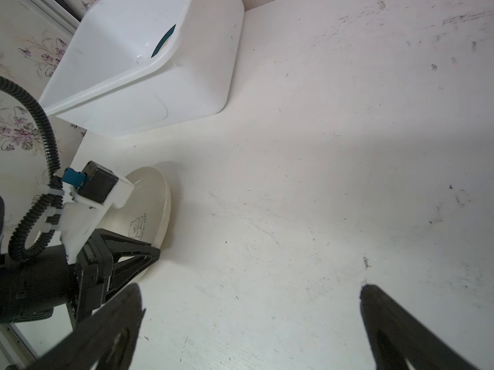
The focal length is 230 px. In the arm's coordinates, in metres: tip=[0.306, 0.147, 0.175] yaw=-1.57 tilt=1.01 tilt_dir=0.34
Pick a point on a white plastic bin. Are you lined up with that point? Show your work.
White plastic bin: pixel (129, 82)
Going straight down, the gripper lands at: (327, 292)
Error right in the image ≈ -0.225 m
Error up in the image ≈ 0.259 m
Image right, in the arm's axes = (cos(yaw), sin(yaw)) = (cos(-1.57), sin(-1.57)) = (0.001, -1.000)
Image up, in the arm's axes = (-sin(yaw), cos(yaw)) = (1.000, 0.001)
Move = error right × image right + error up × image up = -0.225 × (0.001, -1.000) + 0.259 × (1.000, 0.001) = (0.259, 0.225) m
Target = tip + move = (0.306, 0.147) + (0.259, 0.225) = (0.565, 0.372) m
Distance to move = √(0.259² + 0.225²) = 0.343 m
Lined up (within 0.02 m)? 0.343 ≥ 0.02, so no
